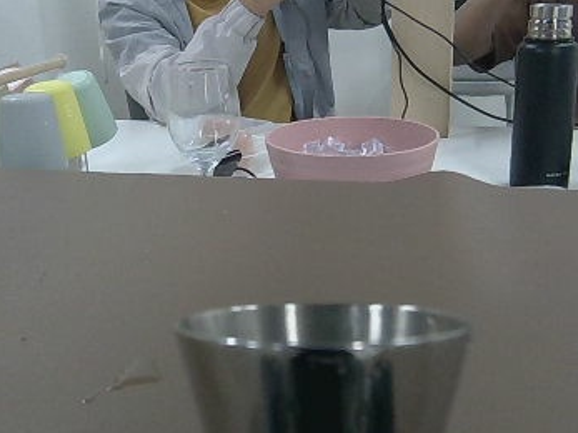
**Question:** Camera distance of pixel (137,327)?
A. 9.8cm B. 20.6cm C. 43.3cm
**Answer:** C

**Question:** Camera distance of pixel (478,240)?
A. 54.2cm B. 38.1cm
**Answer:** A

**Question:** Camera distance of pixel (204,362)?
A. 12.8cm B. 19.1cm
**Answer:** B

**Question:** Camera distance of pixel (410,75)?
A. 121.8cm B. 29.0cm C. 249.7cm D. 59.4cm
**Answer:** A

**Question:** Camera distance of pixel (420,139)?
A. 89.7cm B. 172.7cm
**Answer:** A

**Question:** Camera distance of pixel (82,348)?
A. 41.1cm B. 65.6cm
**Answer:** A

